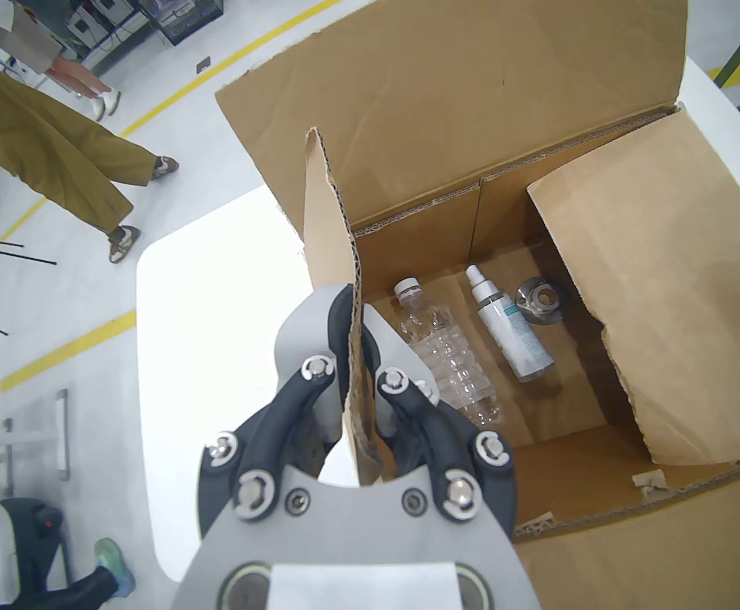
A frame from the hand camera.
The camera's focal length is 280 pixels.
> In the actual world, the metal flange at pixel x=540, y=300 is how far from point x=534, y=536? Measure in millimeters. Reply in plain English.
244 mm
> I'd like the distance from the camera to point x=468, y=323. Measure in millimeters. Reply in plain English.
Looks like 338 mm.
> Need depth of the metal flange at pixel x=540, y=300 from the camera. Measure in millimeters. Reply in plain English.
318 mm, roughly.
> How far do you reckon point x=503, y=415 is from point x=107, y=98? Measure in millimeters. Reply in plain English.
About 3222 mm.
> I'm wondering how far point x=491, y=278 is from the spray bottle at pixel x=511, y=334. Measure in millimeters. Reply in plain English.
I get 85 mm.
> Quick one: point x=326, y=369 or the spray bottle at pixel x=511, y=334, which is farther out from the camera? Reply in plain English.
The spray bottle at pixel x=511, y=334 sits farther back.
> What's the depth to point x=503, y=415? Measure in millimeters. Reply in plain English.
I'd say 304 mm.
